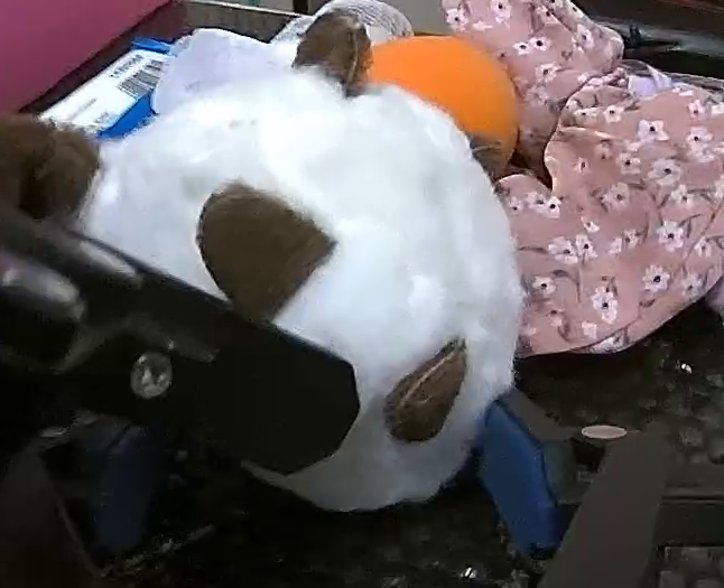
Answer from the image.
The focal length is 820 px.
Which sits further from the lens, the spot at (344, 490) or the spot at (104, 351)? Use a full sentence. Depth comparison of the spot at (104, 351) and the spot at (344, 490): the farther is the spot at (344, 490).
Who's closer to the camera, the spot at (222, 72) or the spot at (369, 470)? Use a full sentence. In the comparison between the spot at (222, 72) and the spot at (369, 470), the closer to the camera is the spot at (369, 470).
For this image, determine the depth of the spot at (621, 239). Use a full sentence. Looking through the camera, the spot at (621, 239) is about 17.5 cm away.
